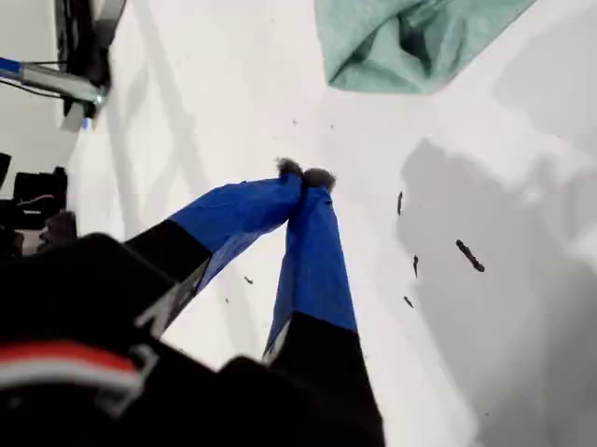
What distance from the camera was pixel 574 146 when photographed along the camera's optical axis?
0.505ft

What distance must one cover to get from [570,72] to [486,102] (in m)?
0.030

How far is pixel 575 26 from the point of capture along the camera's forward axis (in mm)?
152

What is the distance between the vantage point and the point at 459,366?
0.629ft

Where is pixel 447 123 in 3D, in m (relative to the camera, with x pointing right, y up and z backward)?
(0.063, 0.042, -0.190)

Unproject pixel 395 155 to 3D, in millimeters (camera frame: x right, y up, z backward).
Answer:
(46, 32, -211)

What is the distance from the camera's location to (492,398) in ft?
0.596

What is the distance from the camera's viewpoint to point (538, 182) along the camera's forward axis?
164 millimetres

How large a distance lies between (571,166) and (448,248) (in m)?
0.056

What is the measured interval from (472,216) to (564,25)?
0.238ft

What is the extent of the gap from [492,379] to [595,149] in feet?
0.307

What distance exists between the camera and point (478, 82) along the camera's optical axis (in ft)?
0.587

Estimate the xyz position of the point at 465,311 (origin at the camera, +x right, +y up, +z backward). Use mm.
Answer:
(69, -36, -188)

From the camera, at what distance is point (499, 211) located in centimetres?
17.5

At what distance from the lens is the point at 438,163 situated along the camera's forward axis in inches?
7.61

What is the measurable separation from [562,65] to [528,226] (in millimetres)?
56

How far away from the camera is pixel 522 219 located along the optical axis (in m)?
0.169

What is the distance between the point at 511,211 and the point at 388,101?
3.05 inches
